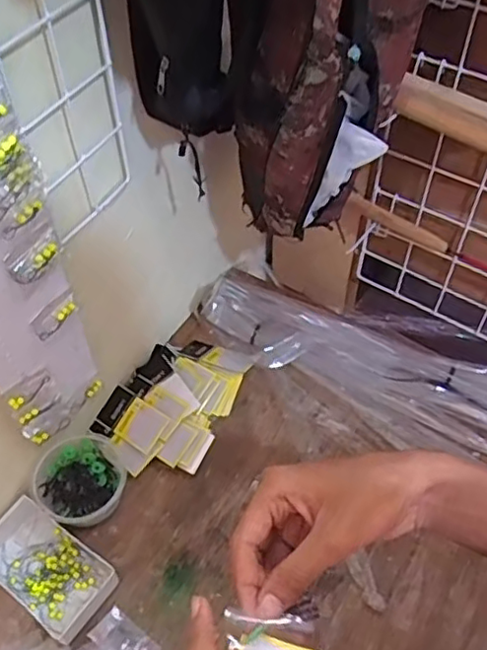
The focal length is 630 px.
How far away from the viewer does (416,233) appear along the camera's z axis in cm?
76.7

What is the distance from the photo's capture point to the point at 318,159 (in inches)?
22.87

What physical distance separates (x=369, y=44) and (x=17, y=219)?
1.031 feet

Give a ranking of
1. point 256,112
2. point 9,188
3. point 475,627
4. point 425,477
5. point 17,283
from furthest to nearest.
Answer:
point 475,627 → point 256,112 → point 17,283 → point 9,188 → point 425,477

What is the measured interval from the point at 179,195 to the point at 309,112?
22.3cm

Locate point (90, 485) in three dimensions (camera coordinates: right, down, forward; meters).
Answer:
(-0.165, 0.173, 0.668)

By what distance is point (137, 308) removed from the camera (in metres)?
0.749

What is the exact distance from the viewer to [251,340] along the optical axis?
81.2cm

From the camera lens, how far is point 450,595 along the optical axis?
0.642 metres

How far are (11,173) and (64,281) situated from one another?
0.135 metres

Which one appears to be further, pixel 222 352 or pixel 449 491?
pixel 222 352

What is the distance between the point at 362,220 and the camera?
796mm

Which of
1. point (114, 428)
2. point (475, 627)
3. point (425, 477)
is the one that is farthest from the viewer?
point (114, 428)

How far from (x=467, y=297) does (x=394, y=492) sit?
50.1cm

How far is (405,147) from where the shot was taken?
0.705 meters

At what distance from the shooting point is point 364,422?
0.750 metres

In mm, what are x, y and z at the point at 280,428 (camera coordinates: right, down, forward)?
(44, 125, 758)

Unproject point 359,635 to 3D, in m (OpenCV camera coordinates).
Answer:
(0.114, 0.307, 0.620)

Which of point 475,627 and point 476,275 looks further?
point 476,275

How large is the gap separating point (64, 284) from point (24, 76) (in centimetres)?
17.0

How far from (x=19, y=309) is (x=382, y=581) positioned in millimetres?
446

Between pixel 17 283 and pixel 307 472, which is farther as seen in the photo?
pixel 17 283

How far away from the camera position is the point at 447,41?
2.034ft
